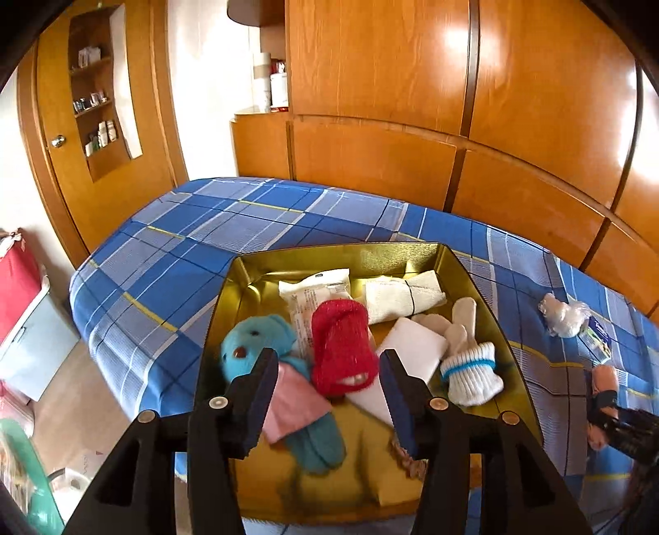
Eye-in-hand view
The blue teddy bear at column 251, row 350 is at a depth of 17.9 cm.
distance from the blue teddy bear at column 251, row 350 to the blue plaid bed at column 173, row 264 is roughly 28.1 cm
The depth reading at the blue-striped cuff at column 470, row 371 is 18.3 cm.
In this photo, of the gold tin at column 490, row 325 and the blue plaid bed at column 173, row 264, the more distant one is the blue plaid bed.
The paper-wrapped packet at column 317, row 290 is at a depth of 26.8 cm.
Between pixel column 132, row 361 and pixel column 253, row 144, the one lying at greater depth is pixel column 253, row 144.
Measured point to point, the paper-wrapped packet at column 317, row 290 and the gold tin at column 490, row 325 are 18.4 cm apart.
